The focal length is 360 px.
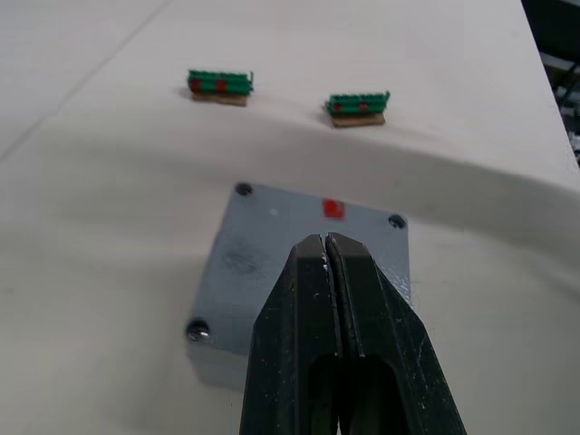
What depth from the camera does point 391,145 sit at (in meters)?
0.256

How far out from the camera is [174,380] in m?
0.145

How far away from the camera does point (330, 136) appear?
0.254 metres

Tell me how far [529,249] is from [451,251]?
0.052 m

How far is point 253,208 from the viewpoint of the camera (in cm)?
14.1

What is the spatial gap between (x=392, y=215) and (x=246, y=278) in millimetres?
67

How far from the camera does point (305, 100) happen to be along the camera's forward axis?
0.906 feet

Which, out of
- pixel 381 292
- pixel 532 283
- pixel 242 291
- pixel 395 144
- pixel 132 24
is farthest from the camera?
pixel 132 24

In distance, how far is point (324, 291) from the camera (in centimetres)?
6.7

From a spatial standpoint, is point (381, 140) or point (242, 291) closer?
point (242, 291)

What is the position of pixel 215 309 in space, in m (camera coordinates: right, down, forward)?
(-0.024, 0.030, 0.115)

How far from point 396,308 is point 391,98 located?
259 millimetres

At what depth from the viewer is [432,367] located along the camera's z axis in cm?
5.9

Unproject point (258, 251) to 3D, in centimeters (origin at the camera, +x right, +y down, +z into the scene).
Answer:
(-1.1, 1.3, 12.9)

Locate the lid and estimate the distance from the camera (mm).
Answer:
(272, 254), 129 mm

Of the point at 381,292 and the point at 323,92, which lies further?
the point at 323,92

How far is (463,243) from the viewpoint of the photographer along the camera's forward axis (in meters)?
0.207

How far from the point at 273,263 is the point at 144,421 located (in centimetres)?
8.0
